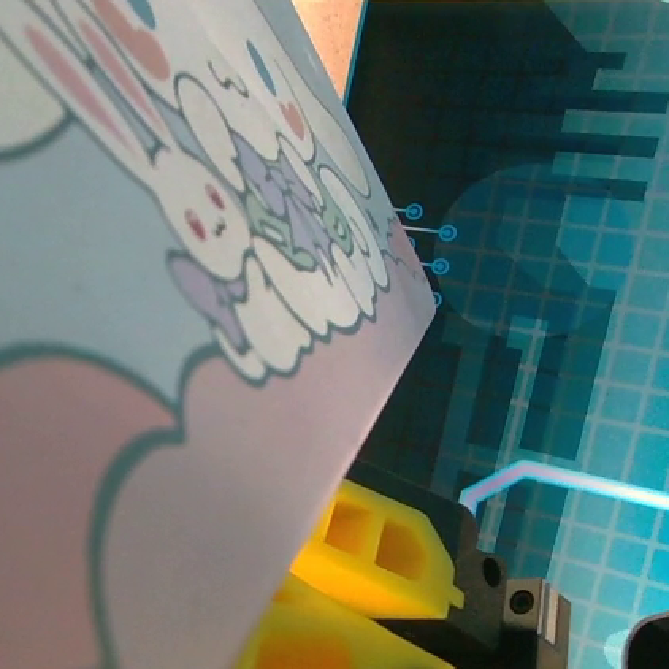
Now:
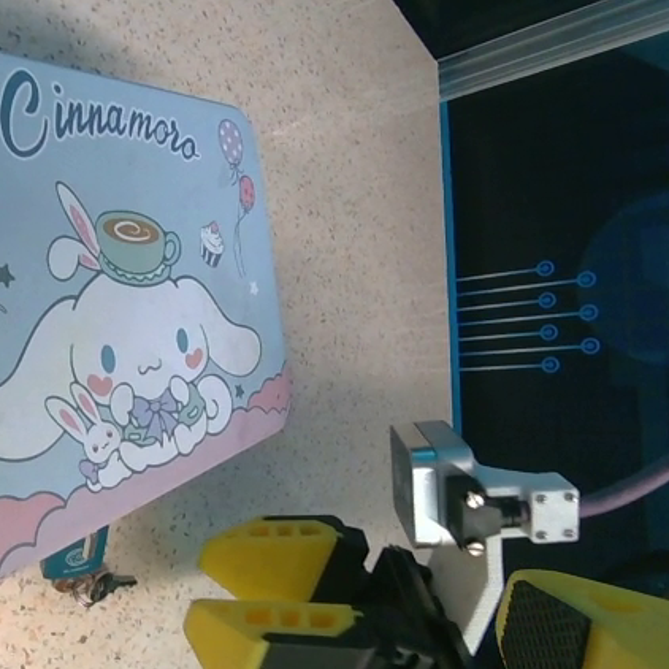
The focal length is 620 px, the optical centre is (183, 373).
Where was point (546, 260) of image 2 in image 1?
[416, 204]
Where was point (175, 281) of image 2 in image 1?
out of view
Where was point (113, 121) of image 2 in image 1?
out of view
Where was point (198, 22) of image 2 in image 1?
out of view
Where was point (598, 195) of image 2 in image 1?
[481, 150]
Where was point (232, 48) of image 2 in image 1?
out of view
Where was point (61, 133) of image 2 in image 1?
out of view
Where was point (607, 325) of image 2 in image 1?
[452, 283]
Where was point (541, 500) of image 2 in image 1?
moved
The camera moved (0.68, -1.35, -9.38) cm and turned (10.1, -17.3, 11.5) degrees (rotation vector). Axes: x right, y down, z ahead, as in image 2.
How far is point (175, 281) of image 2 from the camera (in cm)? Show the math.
Same point in image 1: out of view, so can't triangulate
Depth by eye: about 20.3 cm
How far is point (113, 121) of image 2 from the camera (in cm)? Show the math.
Same point in image 1: out of view, so can't triangulate
Depth by eye: about 18.4 cm
